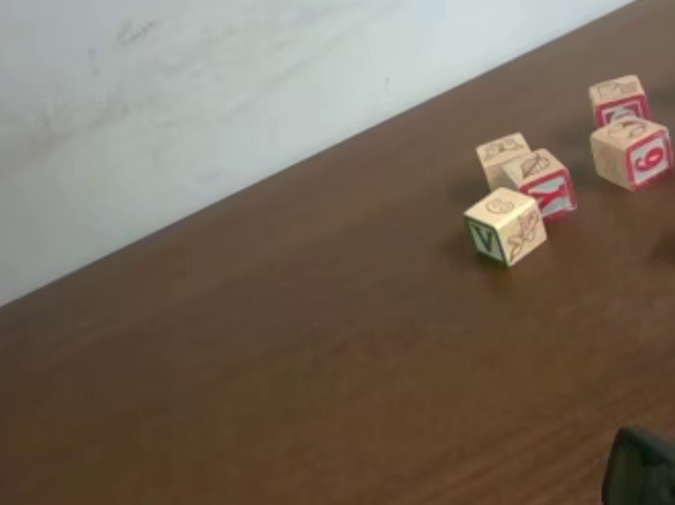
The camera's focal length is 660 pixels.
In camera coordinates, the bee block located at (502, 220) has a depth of 36.9cm.
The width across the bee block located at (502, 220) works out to 4.1cm.
